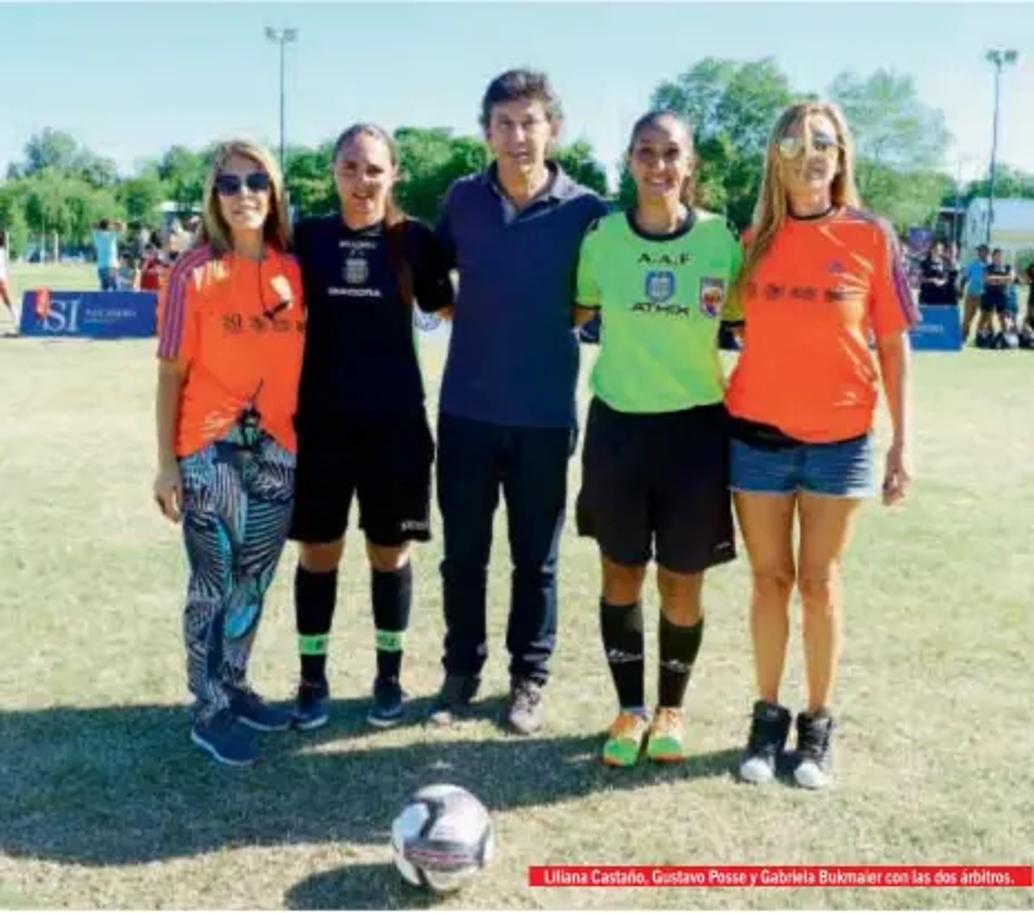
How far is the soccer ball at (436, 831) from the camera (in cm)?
319.3
